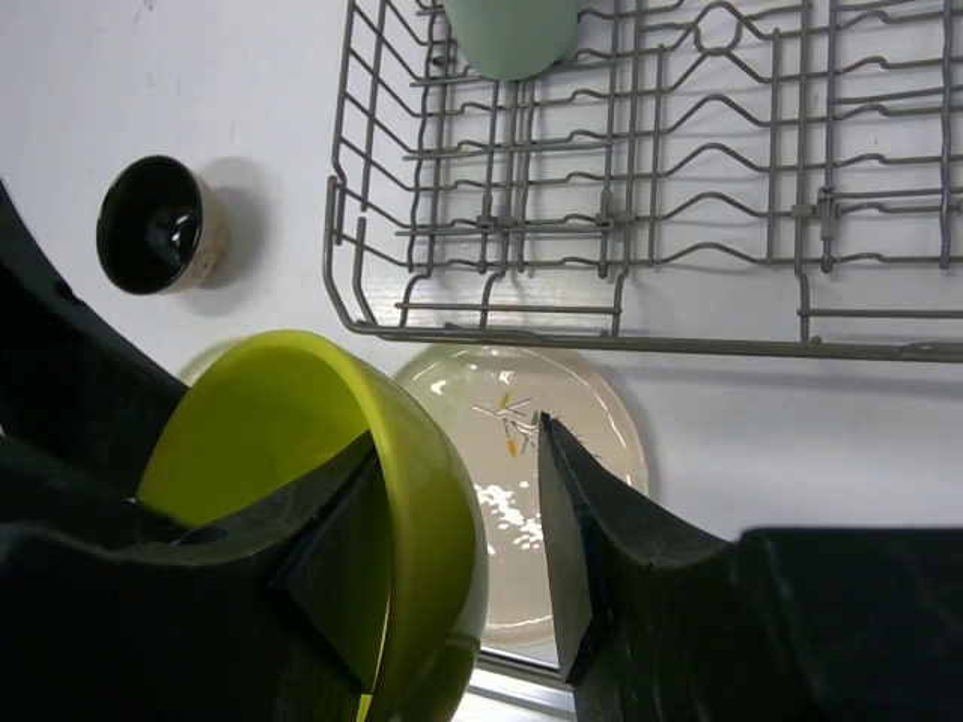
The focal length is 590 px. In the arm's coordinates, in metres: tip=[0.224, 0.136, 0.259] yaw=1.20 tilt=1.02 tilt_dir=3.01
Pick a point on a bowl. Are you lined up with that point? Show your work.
Bowl: at (286, 399)
Where the gripper would land, going straight down: (472, 431)
Error right in the picture: about -0.055 m
Error up in the picture: about 0.009 m
Picture right, in the arm's axes = (cos(yaw), sin(yaw)) = (cos(1.20), sin(1.20)) = (0.362, 0.932)
Picture up, in the arm's axes = (-sin(yaw), cos(yaw)) = (-0.932, 0.362)
Move = error right * picture right + error up * picture up = -0.055 * (0.362, 0.932) + 0.009 * (-0.932, 0.362) = (-0.028, -0.048) m
Goal = tip + move = (0.224, 0.136) + (-0.028, -0.048) = (0.196, 0.088) m
Distance to move = sqrt((-0.028)^2 + (-0.048)^2) = 0.056 m
Lined up (within 0.02 m)? 0.056 >= 0.02, so no
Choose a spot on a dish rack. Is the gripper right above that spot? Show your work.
Dish rack: at (724, 179)
Where the gripper would land, going straight down: (472, 431)
Error right in the picture: about 0.062 m
Error up in the picture: about 0.153 m
Picture right, in the arm's axes = (cos(yaw), sin(yaw)) = (cos(1.20), sin(1.20)) = (0.362, 0.932)
Picture up, in the arm's axes = (-sin(yaw), cos(yaw)) = (-0.932, 0.362)
Move = error right * picture right + error up * picture up = 0.062 * (0.362, 0.932) + 0.153 * (-0.932, 0.362) = (-0.120, 0.113) m
Goal = tip + move = (0.224, 0.136) + (-0.120, 0.113) = (0.104, 0.249) m
Distance to move = sqrt((-0.120)^2 + 0.113^2) = 0.165 m
Lined up (within 0.02 m)? 0.165 >= 0.02, so no
